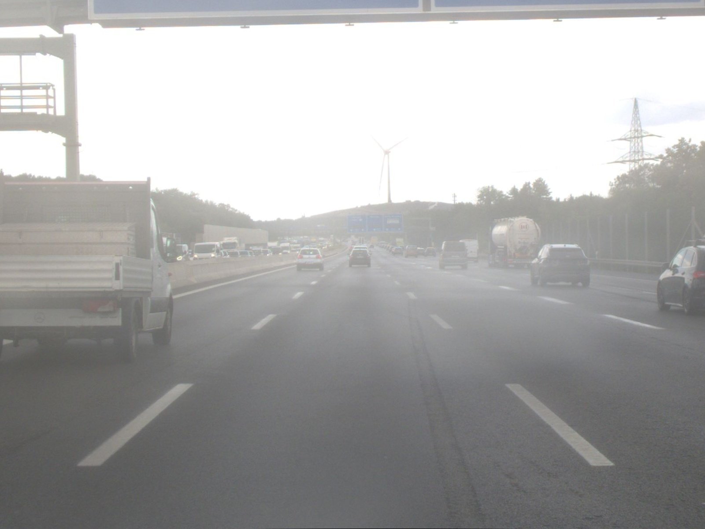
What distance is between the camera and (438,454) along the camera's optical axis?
441 inches

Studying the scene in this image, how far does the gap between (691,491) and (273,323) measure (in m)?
20.3

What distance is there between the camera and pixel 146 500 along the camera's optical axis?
30.4ft

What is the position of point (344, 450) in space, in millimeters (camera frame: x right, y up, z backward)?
(-61, -1387, -11321)

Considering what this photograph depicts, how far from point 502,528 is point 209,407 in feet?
20.9

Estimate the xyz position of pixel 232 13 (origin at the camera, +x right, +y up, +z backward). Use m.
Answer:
(-2.14, 4.45, -26.92)

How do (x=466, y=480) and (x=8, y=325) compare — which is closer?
(x=466, y=480)

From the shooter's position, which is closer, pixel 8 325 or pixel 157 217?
pixel 8 325

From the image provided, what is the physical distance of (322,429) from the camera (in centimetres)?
1257

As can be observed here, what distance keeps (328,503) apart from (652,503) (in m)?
1.94

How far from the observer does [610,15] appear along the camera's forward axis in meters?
27.2

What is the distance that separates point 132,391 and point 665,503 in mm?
8103

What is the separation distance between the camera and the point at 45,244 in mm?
18084

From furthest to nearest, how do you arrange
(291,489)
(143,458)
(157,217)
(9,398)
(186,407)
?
(157,217), (9,398), (186,407), (143,458), (291,489)

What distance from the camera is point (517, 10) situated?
26906 millimetres

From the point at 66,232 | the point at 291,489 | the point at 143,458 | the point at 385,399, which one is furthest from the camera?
the point at 66,232

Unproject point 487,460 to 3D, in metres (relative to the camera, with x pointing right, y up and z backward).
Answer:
(0.96, -1.40, -10.81)

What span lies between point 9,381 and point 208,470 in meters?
6.86

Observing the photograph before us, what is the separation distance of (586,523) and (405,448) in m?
3.10

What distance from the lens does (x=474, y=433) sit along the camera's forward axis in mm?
12393

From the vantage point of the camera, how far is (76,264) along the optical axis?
16102mm

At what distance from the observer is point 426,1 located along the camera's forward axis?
26869 mm
